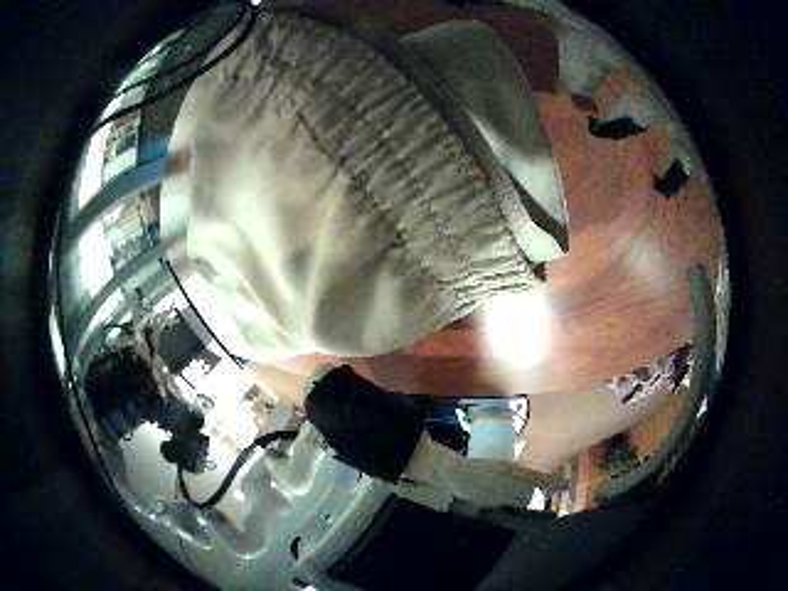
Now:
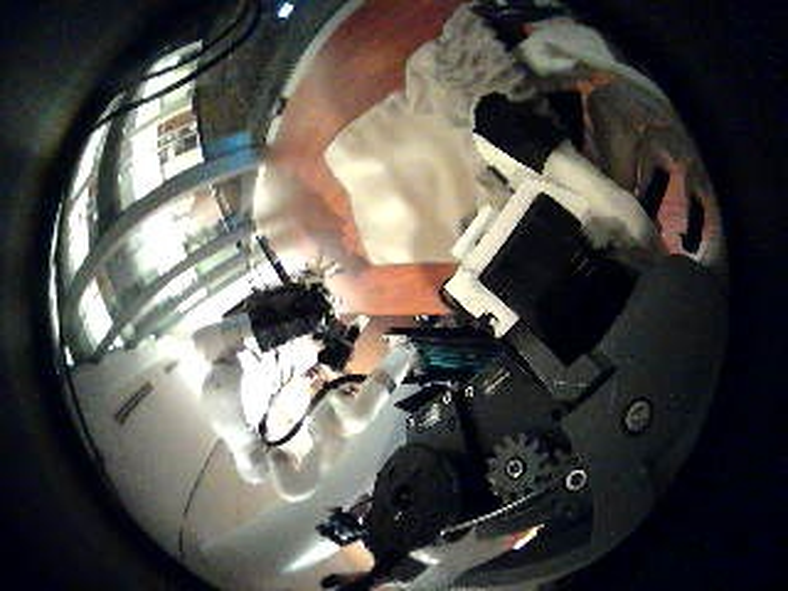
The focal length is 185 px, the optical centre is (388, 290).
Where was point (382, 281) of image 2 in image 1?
hidden
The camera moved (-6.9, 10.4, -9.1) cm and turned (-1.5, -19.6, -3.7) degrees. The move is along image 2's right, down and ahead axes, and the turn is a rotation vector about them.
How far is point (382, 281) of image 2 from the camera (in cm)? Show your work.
Match in image 1: hidden, so can't triangulate
Depth ≈ 44.2 cm
